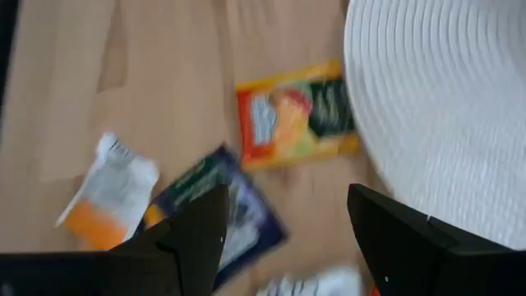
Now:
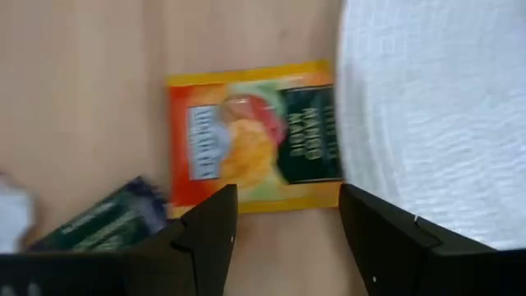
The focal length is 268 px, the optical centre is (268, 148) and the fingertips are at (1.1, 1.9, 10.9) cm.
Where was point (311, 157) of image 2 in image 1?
[332, 122]
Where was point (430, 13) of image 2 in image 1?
[405, 27]
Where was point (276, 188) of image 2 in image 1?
[311, 145]
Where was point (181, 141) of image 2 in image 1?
[246, 121]
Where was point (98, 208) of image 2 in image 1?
[195, 168]
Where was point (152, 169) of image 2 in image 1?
[229, 140]
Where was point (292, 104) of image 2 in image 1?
[316, 90]
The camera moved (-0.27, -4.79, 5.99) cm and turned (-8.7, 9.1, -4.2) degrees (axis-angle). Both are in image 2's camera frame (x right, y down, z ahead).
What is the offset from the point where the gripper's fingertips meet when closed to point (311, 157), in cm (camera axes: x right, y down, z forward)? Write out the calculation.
In image 1: (332, 122)
Lens distortion: small
With the camera's turn undone = (332, 122) rotated by (8.7, -9.1, 4.2) degrees = (293, 84)
Parallax in y = 84 - 157 = -73 px
Pixels from centre = 84 - 148 = -64 px
Depth = (focal length · move down - pixels from centre · move ahead) / parallax = (268 · (-4.79) - (-64) · 5.99) / (-73) = (-1283.72 - (-383.36)) / (-73) = -900.36 / (-73) = 12.3 cm
Right of the camera = (x - centre x) · depth / focal length = (311 - 268) · 12.3 / 268 = 2.0 cm
Down from the camera = (y - centre y) · depth / focal length = (157 - 148) · 12.3 / 268 = 0.4 cm
From the fingertips = (right, down, depth) - fingertips = (2.0, 0.4, 12.3) - (1.1, 1.9, 10.9) = (0.9, -1.5, 1.4) cm
Between the fingers? no
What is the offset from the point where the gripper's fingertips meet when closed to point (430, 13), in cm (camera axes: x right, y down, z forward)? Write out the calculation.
In image 1: (405, 27)
Lens distortion: small
With the camera's turn undone = (405, 27) rotated by (8.7, -9.1, 4.2) degrees = (373, -6)
Parallax in x = 373 - 430 = -57 px
Pixels from centre = 373 - 268 = 105 px
Depth = (focal length · move right - pixels from centre · move ahead) / parallax = (268 · (-0.27) - 105 · 5.99) / (-57) = (-72.36 - 628.95) / (-57) = -701.31 / (-57) = 12.3 cm
Right of the camera = (x - centre x) · depth / focal length = (430 - 268) · 12.3 / 268 = 7.4 cm
Down from the camera = (y - centre y) · depth / focal length = (13 - 148) · 12.3 / 268 = -6.2 cm
From the fingertips = (right, down, depth) - fingertips = (7.4, -6.2, 12.3) - (1.1, 1.9, 10.9) = (6.3, -8.1, 1.4) cm
Between the fingers? no
